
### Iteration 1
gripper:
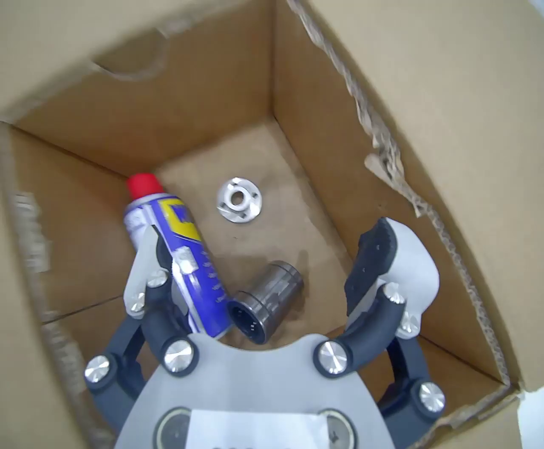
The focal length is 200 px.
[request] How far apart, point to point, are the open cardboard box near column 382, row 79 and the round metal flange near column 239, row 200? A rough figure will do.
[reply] Roughly 19 centimetres
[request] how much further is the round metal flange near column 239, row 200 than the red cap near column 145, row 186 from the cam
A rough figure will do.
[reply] Roughly 4 centimetres
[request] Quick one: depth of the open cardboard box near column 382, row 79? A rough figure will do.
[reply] Roughly 11 centimetres

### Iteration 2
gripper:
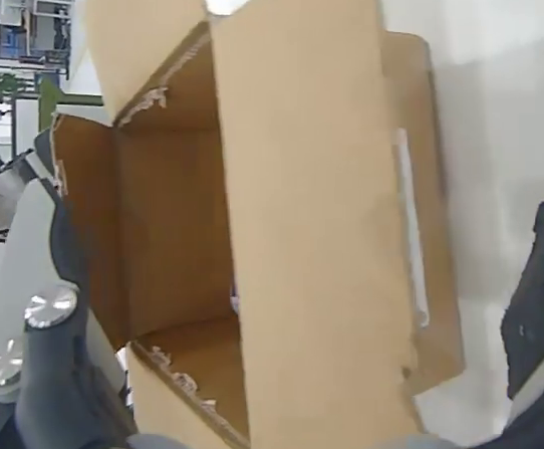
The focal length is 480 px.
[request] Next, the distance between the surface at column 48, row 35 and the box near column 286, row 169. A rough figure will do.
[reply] Roughly 560 centimetres
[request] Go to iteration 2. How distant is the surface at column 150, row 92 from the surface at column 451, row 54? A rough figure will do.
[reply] Roughly 23 centimetres
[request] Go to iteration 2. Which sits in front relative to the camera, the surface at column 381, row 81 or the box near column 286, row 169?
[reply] The surface at column 381, row 81

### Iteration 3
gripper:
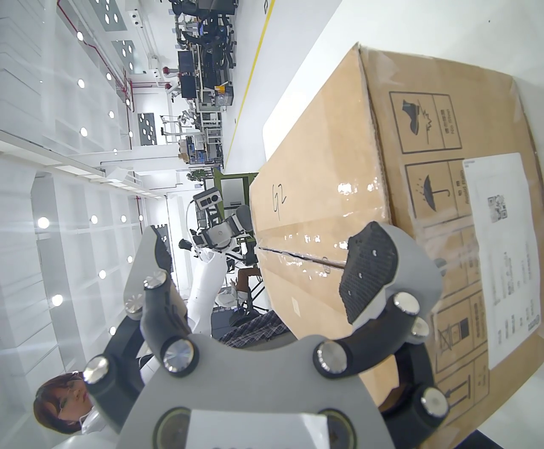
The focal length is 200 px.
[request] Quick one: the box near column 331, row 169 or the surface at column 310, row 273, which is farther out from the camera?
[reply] The surface at column 310, row 273
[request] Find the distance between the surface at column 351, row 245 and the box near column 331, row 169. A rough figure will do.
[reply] Roughly 5 centimetres
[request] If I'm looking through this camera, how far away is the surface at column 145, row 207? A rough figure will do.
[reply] Roughly 641 centimetres

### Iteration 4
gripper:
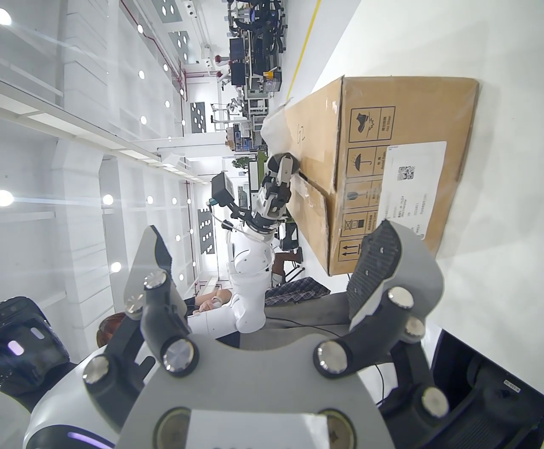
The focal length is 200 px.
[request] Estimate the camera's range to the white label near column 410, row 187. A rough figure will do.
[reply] Roughly 25 centimetres
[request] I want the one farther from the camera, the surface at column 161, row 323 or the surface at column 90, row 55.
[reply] The surface at column 90, row 55
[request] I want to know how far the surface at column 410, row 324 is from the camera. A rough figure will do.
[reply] Roughly 7 centimetres

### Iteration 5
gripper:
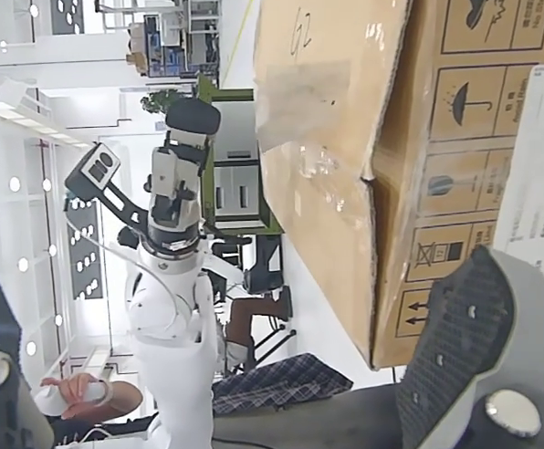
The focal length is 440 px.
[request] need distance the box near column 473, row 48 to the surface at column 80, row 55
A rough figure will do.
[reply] Roughly 632 centimetres
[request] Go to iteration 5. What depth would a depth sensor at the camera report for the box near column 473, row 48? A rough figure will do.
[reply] Roughly 19 centimetres

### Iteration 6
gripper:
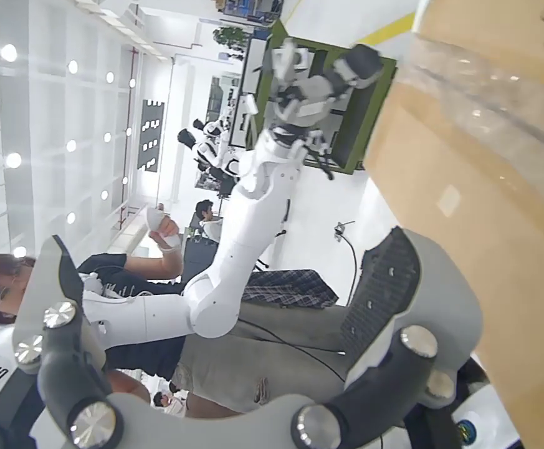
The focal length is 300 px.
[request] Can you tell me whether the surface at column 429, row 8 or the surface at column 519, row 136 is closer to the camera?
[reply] The surface at column 519, row 136
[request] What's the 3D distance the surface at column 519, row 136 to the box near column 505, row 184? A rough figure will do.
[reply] Roughly 3 centimetres
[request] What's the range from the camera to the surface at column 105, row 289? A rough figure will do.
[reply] Roughly 71 centimetres
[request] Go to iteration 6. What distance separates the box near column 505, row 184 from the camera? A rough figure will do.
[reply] Roughly 19 centimetres
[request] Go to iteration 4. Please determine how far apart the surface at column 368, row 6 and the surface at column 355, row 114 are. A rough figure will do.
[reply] Roughly 34 centimetres
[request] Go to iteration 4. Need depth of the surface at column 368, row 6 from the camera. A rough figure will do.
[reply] Roughly 34 centimetres
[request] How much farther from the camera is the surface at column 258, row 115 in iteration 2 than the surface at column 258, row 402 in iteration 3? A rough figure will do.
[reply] 17 centimetres
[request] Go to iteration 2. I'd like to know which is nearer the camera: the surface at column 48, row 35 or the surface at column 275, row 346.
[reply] The surface at column 275, row 346
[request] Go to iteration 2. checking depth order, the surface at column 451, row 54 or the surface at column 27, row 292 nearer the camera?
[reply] The surface at column 27, row 292
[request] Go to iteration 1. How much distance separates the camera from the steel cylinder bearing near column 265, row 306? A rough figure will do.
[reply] Roughly 18 centimetres
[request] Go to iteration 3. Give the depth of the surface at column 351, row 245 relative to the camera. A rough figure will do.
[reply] Roughly 9 centimetres
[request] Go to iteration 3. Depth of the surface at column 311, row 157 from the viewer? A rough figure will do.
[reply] Roughly 14 centimetres
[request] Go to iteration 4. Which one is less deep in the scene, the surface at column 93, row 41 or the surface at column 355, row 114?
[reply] The surface at column 355, row 114
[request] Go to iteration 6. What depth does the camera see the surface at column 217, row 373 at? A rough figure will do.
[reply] Roughly 74 centimetres
